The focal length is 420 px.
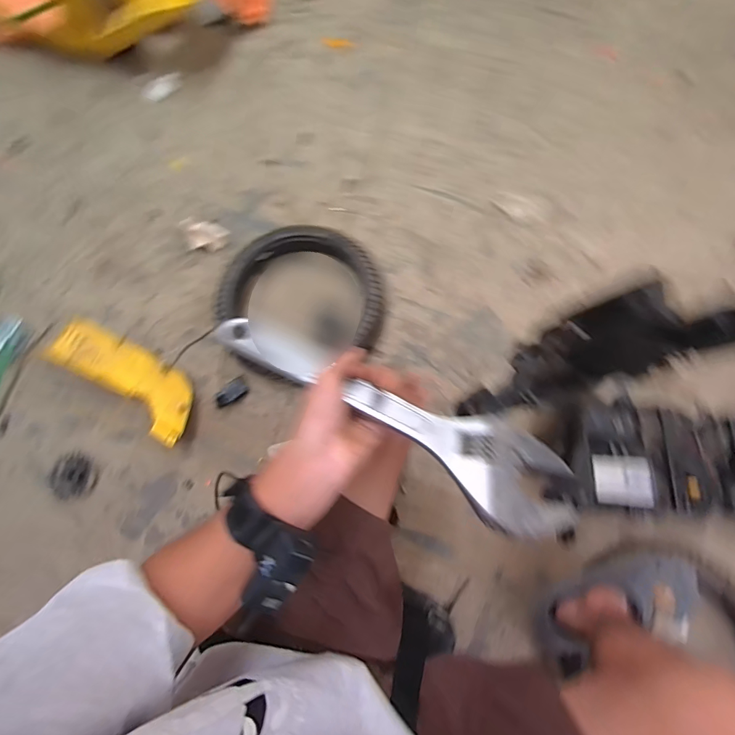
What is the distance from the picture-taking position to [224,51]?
118.4cm

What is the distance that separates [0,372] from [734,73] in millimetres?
1951

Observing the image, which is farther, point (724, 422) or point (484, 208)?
point (484, 208)

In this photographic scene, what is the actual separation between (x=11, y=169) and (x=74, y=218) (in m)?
0.199

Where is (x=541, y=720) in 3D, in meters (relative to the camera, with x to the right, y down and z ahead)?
(0.152, 0.308, 0.364)

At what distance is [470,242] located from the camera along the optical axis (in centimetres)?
100.9

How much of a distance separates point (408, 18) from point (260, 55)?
45.8 cm

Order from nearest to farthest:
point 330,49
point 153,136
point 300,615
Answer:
1. point 300,615
2. point 153,136
3. point 330,49

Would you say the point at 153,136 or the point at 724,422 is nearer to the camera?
the point at 724,422

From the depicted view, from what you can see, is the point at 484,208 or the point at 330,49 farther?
the point at 330,49

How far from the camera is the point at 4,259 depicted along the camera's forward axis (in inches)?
36.99

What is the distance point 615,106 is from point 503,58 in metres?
0.324

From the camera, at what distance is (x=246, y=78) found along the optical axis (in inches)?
45.49

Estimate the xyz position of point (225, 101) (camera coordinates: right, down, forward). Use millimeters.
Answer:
(-380, -711, 1115)

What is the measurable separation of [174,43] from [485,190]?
968mm

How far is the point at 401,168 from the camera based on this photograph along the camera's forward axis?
3.469 ft

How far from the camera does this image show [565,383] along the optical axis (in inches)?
19.16

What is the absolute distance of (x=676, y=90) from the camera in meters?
1.120

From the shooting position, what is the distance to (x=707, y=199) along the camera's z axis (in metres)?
1.046

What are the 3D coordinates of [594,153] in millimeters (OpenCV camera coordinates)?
(581, -548, 1067)

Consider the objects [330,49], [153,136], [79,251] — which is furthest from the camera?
[330,49]

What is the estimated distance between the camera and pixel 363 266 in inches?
36.45

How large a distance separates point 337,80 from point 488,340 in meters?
0.848
